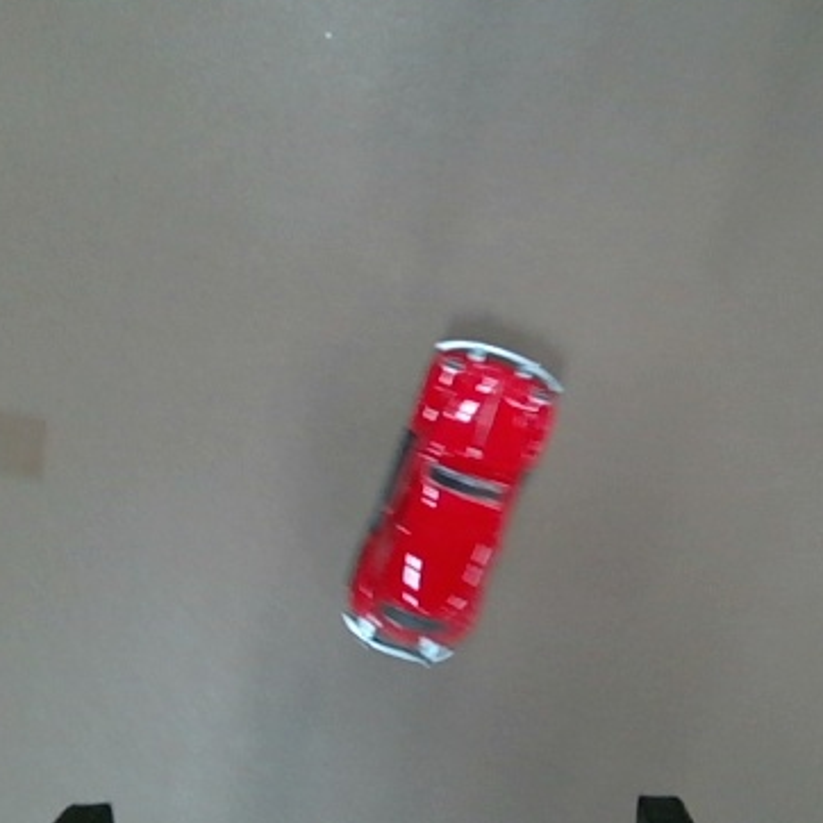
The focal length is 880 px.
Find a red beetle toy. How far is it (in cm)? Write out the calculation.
Location: (458, 503)
Edge pixels: (389, 648), (509, 351)
Apparent span = sqrt((509 - 389)^2 + (648 - 351)^2) = 320 px
Actual span ≈ 11.1 cm
Depth = focal length * actual span / apparent span = 880 * 11.1 / 320 = 30.5 cm
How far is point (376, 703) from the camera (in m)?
0.34
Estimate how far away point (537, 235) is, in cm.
28.7
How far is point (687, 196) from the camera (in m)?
0.28
